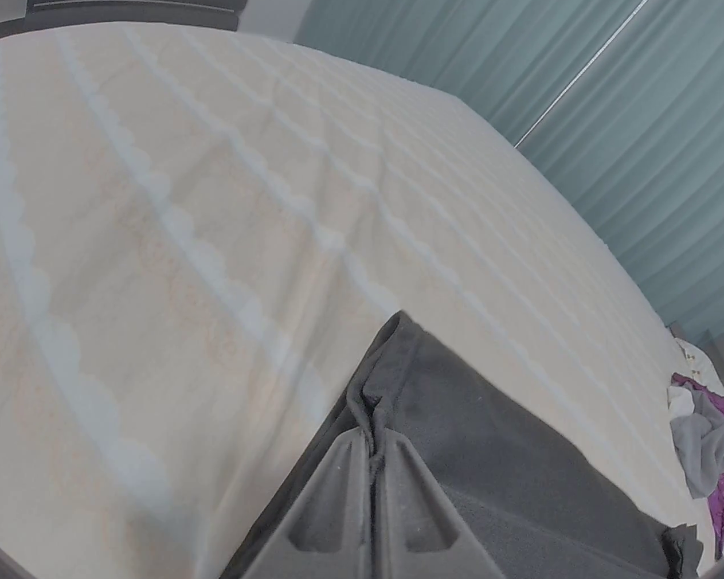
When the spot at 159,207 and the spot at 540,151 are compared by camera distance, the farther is the spot at 540,151.
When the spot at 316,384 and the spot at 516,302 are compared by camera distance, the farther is the spot at 516,302.
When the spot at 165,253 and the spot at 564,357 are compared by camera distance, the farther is the spot at 564,357.
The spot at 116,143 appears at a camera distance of 0.15 m.
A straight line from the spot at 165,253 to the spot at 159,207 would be 0.03 m long.
